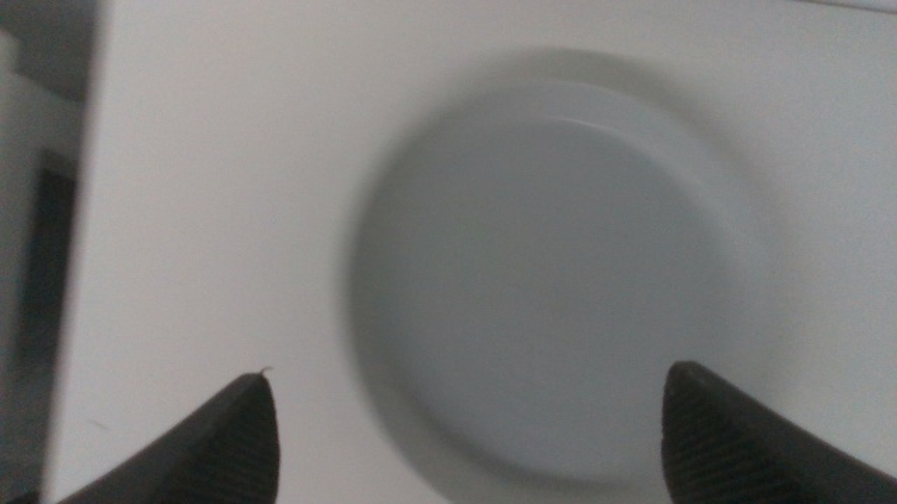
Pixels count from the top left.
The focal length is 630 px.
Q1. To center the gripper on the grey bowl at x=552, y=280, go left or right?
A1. right

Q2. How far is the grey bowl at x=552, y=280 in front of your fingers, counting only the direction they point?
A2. 162mm

